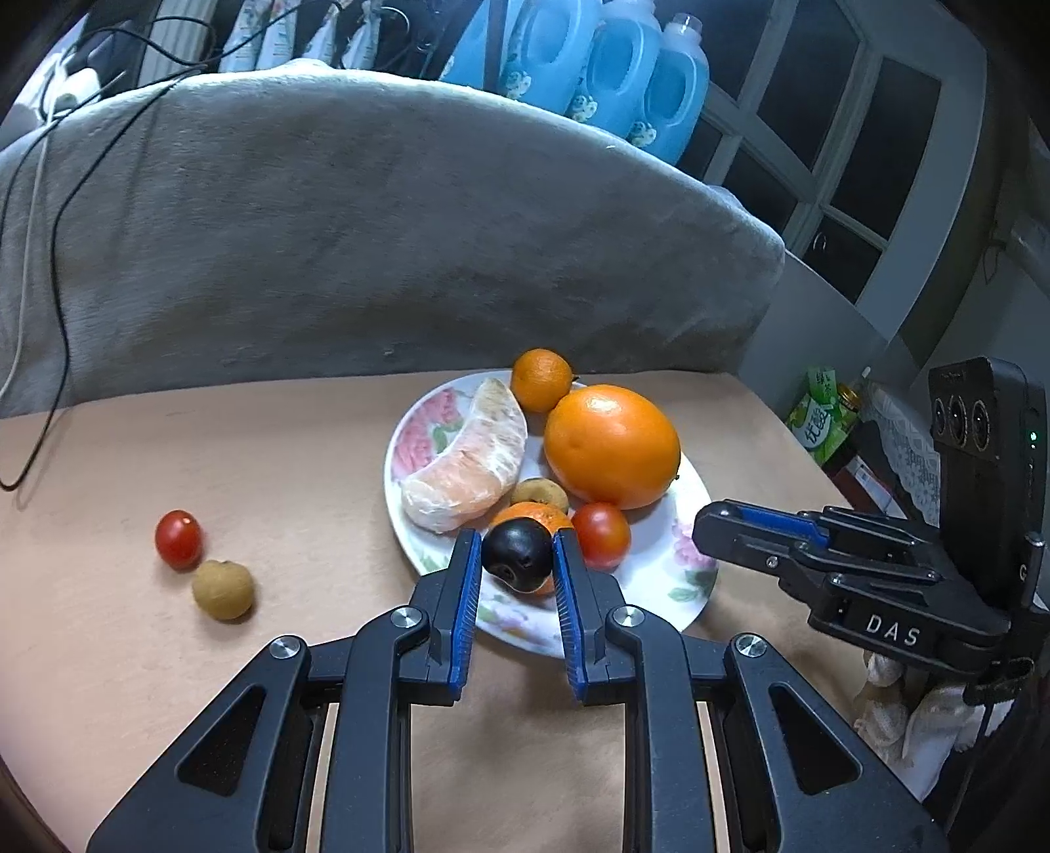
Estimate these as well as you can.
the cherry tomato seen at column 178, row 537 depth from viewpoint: 12.0 cm
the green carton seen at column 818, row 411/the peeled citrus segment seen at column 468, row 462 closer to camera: The peeled citrus segment
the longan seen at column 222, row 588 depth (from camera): 11.5 cm
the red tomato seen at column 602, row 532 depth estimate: 18.2 cm
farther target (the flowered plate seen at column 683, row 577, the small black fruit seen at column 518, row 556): The flowered plate
